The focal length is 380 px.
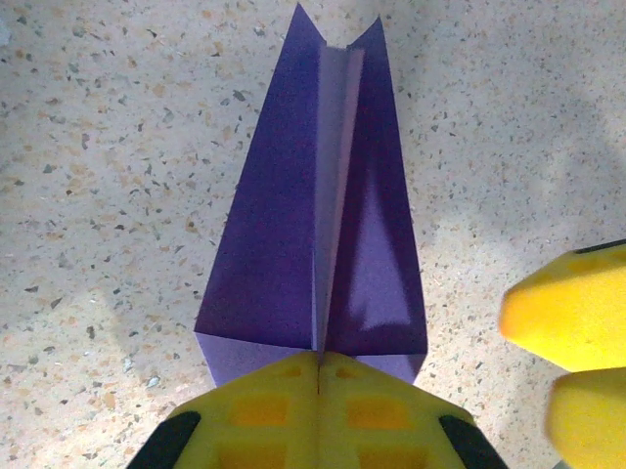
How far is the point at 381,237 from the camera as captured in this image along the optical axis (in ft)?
0.35

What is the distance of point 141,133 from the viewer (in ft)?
0.42

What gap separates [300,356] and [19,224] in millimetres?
96

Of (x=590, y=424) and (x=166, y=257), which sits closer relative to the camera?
(x=590, y=424)

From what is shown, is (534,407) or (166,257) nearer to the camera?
(166,257)

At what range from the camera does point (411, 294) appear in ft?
0.35

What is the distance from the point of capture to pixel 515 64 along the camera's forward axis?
210 millimetres

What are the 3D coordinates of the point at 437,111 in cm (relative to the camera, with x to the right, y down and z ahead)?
(6.1, -6.0, 18.6)

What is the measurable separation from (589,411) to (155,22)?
158mm

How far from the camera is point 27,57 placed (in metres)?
0.11

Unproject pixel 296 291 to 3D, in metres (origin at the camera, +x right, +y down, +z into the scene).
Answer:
(-0.004, 0.016, 0.104)

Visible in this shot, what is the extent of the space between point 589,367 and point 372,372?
81 millimetres

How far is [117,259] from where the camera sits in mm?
127

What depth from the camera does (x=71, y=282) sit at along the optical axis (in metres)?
0.12

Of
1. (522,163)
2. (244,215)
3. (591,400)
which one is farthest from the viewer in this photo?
(522,163)

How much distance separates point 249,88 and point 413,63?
0.08 metres

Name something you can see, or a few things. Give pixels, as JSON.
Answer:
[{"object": "paper plane", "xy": [318, 215]}]

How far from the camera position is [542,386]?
0.24 meters
